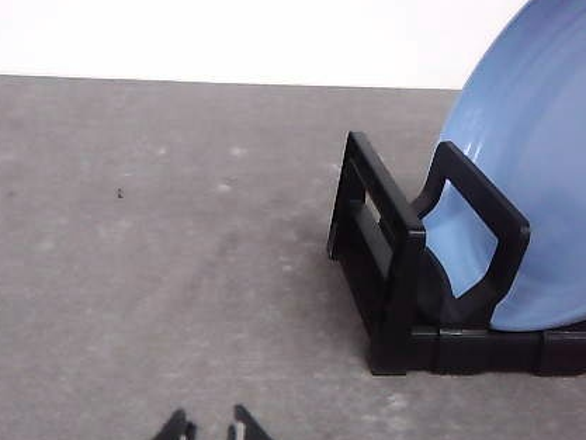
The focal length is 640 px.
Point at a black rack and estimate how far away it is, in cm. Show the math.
Position in the image: (422, 329)
Edge pixels: (484, 371), (485, 175)
Apparent size = √((485 − 484)² + (371 − 175)²) = 196 px
Physical size ≈ 9.7 cm
Distance from the camera = focal length × physical size / apparent size = 640 × 9.7 / 196 = 31.7 cm
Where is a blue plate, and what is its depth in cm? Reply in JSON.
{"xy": [547, 114], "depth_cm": 35.9}
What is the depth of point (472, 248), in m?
0.352
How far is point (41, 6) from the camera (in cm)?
66.7
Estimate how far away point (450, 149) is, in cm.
35.7
